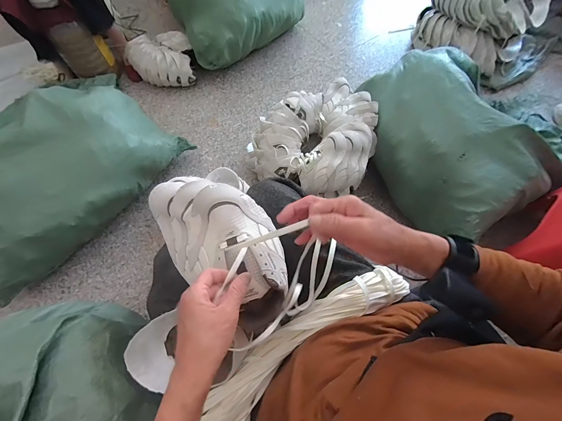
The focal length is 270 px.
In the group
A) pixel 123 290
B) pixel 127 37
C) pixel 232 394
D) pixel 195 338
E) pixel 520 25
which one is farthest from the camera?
pixel 127 37

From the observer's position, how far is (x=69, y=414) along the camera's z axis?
1.368 feet

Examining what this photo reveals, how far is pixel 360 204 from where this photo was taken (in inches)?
12.30

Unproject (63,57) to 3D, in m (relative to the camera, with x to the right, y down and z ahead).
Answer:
(-0.924, -0.649, 1.145)

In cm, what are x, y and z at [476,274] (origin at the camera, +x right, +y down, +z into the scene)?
(21.7, 7.1, 29.9)

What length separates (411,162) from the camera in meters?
0.793

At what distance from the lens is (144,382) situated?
47.6 centimetres

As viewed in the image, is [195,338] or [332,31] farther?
[332,31]

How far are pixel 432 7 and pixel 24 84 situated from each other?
1.946 m

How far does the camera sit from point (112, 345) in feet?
1.721

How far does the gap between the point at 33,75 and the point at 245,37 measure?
3.378 feet

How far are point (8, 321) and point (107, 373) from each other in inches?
12.92

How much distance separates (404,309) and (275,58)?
132.4 cm

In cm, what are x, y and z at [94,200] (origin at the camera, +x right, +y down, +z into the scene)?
(-56.3, -3.1, 81.7)

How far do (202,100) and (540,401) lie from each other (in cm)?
135.3

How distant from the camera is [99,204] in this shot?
0.828 meters

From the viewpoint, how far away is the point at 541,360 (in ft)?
0.690

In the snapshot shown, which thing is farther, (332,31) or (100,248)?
(332,31)

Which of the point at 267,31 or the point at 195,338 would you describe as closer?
the point at 195,338

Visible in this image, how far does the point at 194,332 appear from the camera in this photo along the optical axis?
282mm

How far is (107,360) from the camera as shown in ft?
1.621

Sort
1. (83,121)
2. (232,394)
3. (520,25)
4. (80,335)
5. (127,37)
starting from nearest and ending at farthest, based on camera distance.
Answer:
(232,394)
(80,335)
(83,121)
(520,25)
(127,37)

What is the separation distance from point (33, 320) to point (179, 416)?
0.601 m
